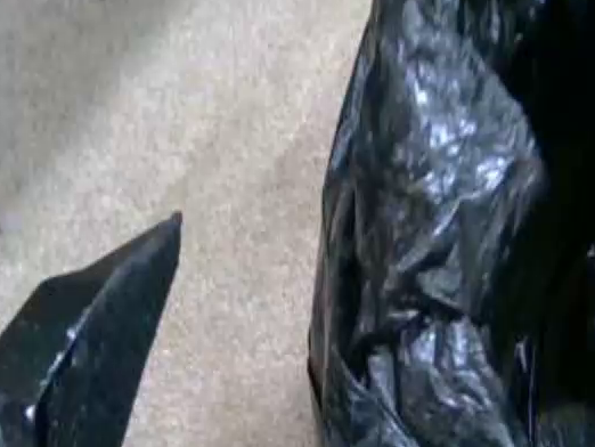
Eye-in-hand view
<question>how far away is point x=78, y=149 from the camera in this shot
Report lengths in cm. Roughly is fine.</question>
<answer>41 centimeters</answer>
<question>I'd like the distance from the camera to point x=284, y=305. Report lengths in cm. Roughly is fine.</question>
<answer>36 centimeters</answer>
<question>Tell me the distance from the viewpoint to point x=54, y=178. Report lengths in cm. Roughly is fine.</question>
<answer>40 centimeters</answer>
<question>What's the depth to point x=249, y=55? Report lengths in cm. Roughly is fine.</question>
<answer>44 centimeters</answer>
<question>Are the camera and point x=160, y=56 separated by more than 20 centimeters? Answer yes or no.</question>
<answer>yes</answer>
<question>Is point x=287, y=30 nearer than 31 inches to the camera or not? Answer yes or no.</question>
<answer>yes</answer>
